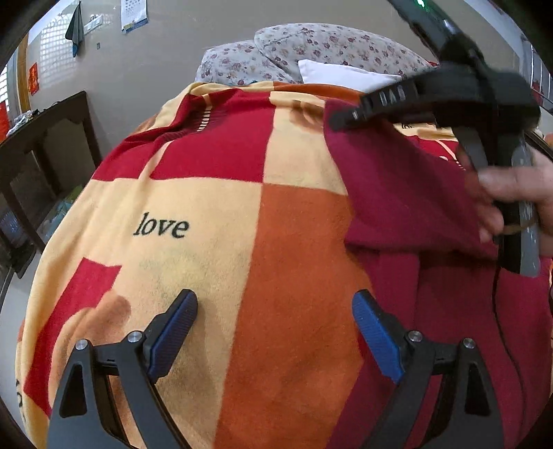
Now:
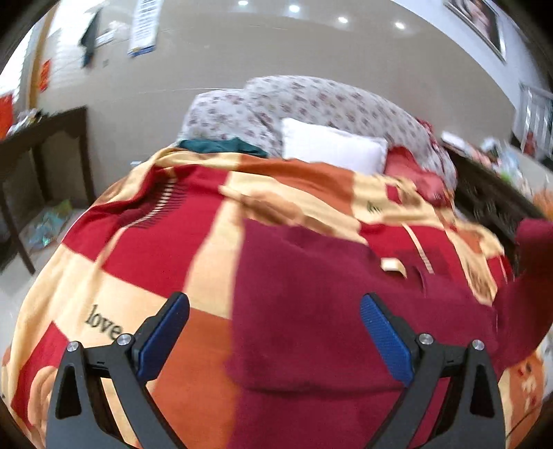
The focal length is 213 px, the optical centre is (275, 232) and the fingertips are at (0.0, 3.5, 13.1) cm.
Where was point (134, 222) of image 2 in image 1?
[180, 137]
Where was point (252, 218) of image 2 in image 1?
[308, 118]
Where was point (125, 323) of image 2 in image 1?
[194, 214]
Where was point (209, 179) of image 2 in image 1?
[252, 97]
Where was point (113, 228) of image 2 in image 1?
[157, 145]
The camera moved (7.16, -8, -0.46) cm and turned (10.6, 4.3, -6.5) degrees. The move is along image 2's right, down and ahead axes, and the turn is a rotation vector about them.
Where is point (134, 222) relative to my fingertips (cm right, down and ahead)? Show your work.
Same point in image 1: (180, 137)
Lens distortion: too large to triangulate
Depth by eye ≈ 25.5 cm
Right of the camera ≈ -20.1 cm
Down from the camera ≈ -1.3 cm
Offset = (right, down, depth) - fingertips = (-20.1, -1.3, 25.5) - (0.0, 3.5, 13.1) = (-20.1, -4.8, 12.4) cm
Between the fingers? no
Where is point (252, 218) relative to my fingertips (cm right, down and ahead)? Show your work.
Same point in image 1: (308, 118)
Lens distortion: too large to triangulate
Depth by eye ≈ 28.9 cm
Right of the camera = (x - centre x) * depth / focal length = (252 - 275) * 28.9 / 213 = -3.1 cm
Down from the camera = (y - centre y) * depth / focal length = (218 - 232) * 28.9 / 213 = -1.9 cm
Offset = (right, down, depth) - fingertips = (-3.1, -1.9, 28.9) - (0.0, 3.5, 13.1) = (-3.1, -5.4, 15.8) cm
Between the fingers? no
